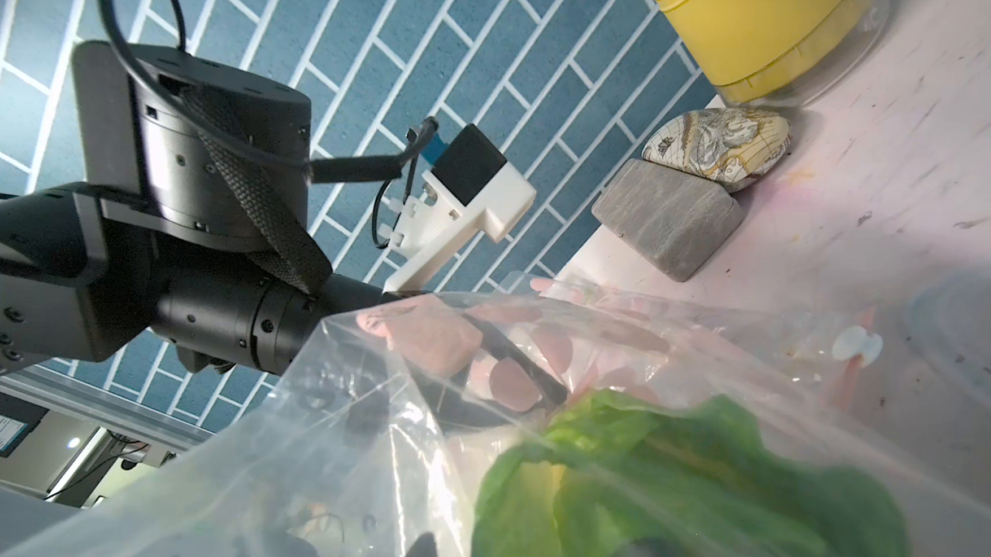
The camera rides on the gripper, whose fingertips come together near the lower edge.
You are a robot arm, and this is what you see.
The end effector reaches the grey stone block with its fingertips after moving 10.7 centimeters right, 2.7 centimeters up and 24.3 centimeters forward.
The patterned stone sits 30.1 centimeters from the gripper's fingertips.
